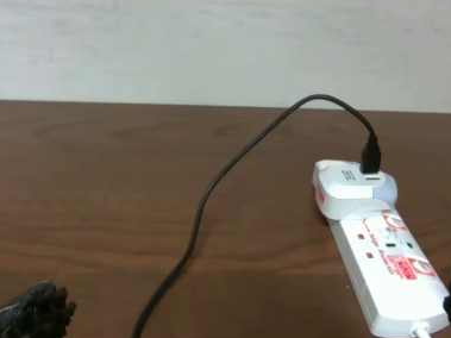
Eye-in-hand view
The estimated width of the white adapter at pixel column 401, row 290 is 0.063 metres.
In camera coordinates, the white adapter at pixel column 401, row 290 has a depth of 0.278 metres.
